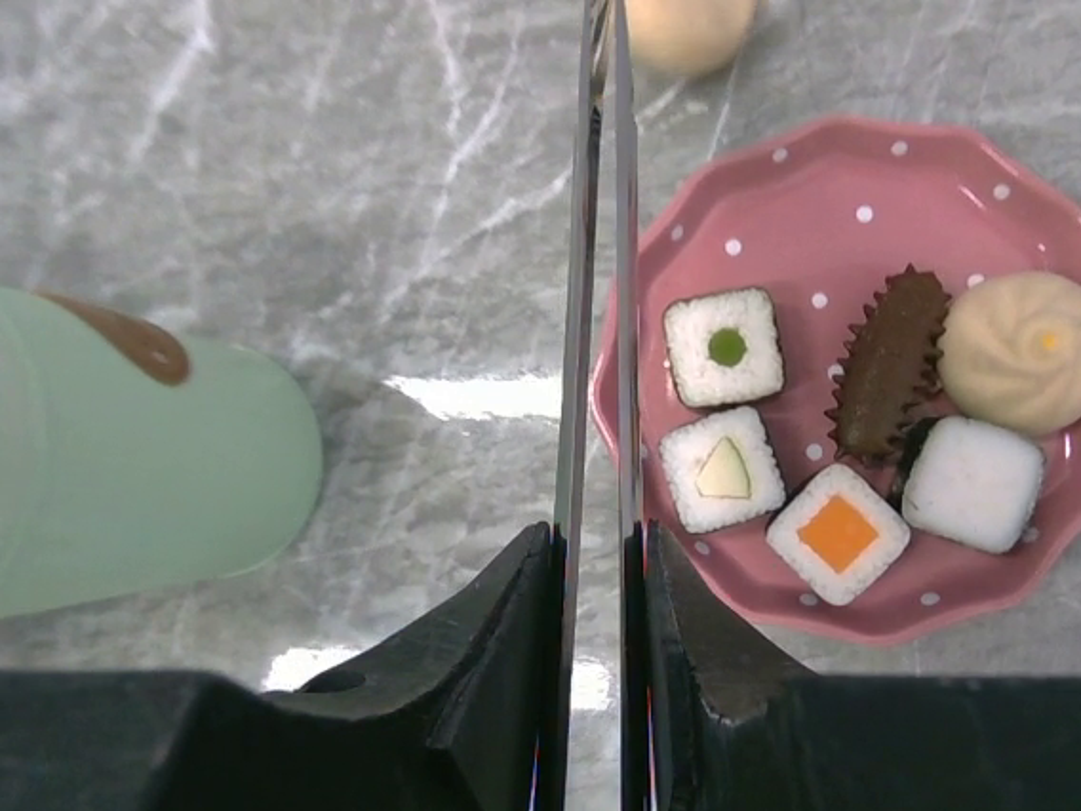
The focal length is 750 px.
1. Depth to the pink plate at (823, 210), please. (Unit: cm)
29.4 cm
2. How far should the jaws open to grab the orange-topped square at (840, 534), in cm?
2.1 cm
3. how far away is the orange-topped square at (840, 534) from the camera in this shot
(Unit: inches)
10.5 in
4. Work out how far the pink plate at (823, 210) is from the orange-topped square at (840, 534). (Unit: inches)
5.0 in
